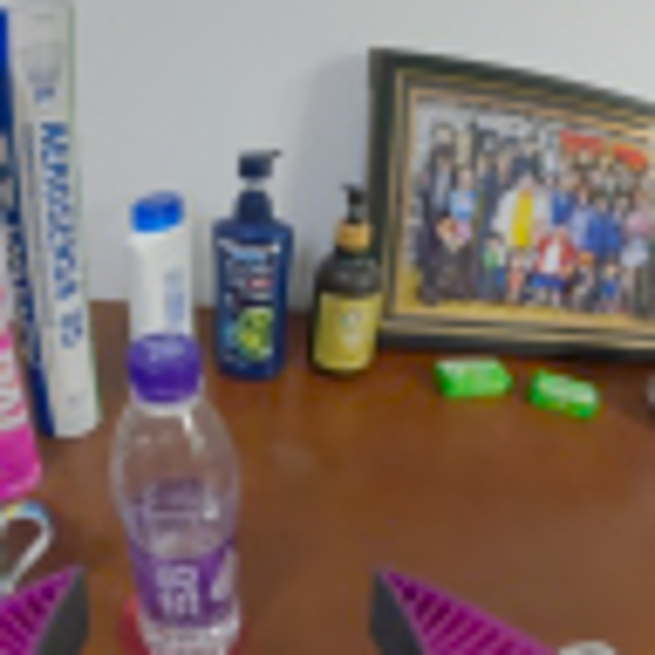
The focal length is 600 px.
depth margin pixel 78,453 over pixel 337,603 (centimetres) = 10.3
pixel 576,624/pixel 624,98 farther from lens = pixel 624,98
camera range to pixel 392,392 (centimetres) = 64.9
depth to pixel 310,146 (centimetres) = 69.4
